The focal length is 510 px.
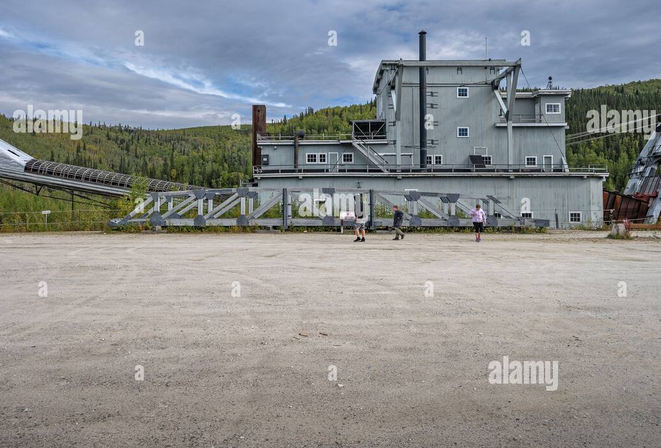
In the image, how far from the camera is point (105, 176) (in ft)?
120

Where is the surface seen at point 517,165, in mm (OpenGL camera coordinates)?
(15151, 4720, -41286)

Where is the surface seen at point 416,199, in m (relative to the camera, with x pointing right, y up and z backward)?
(4.89, 1.37, -29.03)

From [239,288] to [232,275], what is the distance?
185cm

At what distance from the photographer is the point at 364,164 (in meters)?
42.5

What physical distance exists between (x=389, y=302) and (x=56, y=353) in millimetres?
4383

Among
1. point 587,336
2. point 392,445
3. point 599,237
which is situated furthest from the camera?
point 599,237

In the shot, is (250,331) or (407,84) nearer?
(250,331)

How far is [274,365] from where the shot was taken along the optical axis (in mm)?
4568

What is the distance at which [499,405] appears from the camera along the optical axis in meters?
3.65

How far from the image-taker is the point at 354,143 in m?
41.5

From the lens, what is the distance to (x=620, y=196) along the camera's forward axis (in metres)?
38.2

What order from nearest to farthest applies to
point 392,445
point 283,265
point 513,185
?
1. point 392,445
2. point 283,265
3. point 513,185

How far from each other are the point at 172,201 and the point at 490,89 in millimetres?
27638

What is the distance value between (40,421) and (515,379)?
141 inches

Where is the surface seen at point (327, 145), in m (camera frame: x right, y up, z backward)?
(-0.21, 6.56, -42.89)

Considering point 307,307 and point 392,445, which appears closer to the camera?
point 392,445

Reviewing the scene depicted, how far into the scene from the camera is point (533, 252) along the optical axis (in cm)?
1606

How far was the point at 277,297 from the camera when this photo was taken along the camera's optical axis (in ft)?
26.1

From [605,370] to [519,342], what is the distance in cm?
95

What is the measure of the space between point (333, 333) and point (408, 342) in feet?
2.85

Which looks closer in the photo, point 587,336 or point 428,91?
point 587,336

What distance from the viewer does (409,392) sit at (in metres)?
3.88
